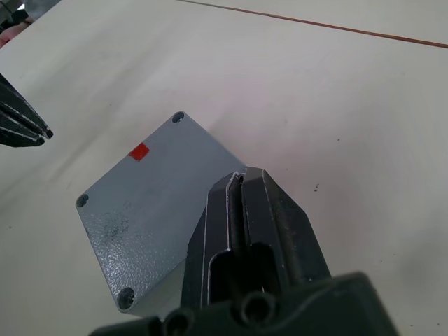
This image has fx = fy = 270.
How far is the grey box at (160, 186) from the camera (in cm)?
12.0
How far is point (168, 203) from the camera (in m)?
0.115
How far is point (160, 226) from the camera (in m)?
0.110
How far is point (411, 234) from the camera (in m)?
0.133
